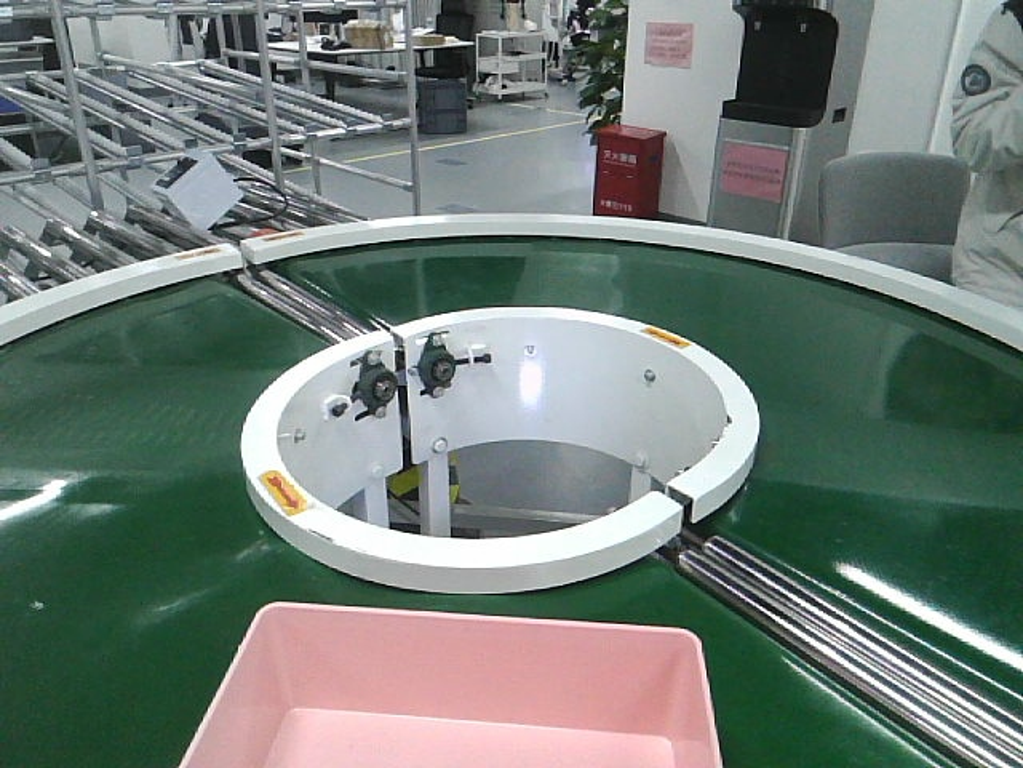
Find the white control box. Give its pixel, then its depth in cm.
(199, 186), 190.2 cm
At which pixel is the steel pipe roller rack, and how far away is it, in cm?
(274, 96), 234.0 cm
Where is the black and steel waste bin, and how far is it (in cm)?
(771, 146), 325.6 cm
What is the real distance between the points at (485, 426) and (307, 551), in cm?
57.2
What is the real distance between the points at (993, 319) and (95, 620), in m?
1.29
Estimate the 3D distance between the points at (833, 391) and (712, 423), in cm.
21.8
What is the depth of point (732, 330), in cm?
128.8
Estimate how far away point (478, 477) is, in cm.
228.9
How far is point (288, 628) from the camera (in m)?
0.59
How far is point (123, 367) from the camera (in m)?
1.20
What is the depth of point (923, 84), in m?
3.11
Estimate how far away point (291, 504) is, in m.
0.80
